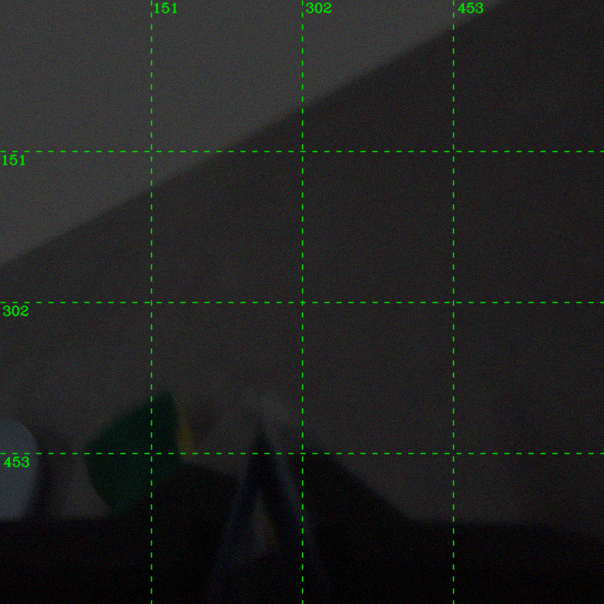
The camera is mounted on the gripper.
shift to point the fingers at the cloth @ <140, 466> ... left: 67 mm, then down: 131 mm
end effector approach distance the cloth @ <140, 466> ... 150 mm
